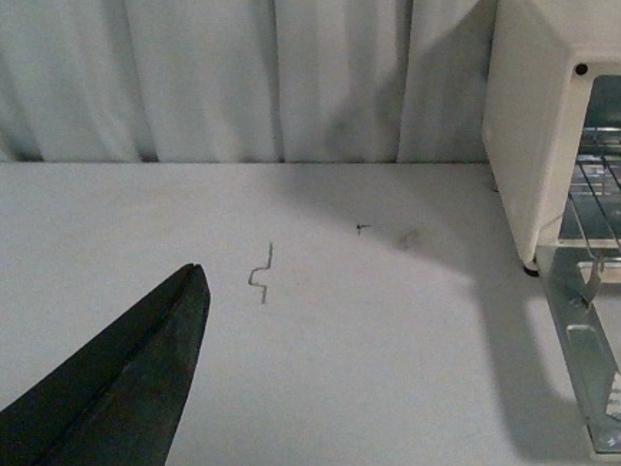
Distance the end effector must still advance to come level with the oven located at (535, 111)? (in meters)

approximately 0.293 meters

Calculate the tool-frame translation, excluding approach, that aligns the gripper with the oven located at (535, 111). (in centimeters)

10.6 centimeters to the right, then 11.3 centimeters down

